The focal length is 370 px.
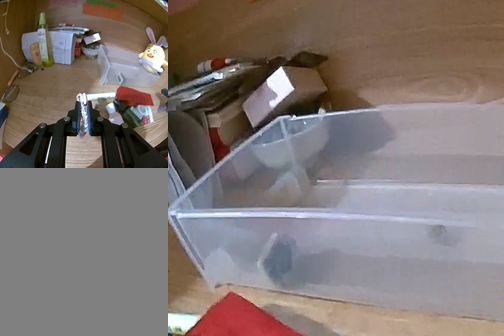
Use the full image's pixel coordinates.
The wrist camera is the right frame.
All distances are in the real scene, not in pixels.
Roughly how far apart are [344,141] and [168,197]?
0.256 m

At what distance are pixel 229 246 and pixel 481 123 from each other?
0.709ft

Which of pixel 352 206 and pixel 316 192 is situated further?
pixel 316 192

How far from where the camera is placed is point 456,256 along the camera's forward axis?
17.1 centimetres

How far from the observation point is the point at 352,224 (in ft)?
0.621

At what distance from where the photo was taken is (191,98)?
15.12 inches

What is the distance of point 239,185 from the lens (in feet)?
1.085

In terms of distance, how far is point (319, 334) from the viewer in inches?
8.60

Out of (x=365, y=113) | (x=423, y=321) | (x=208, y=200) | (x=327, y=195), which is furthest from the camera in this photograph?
(x=327, y=195)

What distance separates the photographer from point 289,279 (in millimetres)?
248

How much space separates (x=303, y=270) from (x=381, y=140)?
0.153 m

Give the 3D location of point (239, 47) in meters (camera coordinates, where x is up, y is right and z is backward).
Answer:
(0.170, -0.142, -0.497)

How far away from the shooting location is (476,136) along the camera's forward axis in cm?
29.8

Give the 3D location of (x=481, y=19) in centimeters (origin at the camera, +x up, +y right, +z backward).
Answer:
(16.1, 13.5, -34.8)

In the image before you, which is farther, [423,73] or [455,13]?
[423,73]

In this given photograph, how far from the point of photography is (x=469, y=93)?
389 millimetres

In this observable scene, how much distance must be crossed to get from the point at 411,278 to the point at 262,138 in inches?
8.61
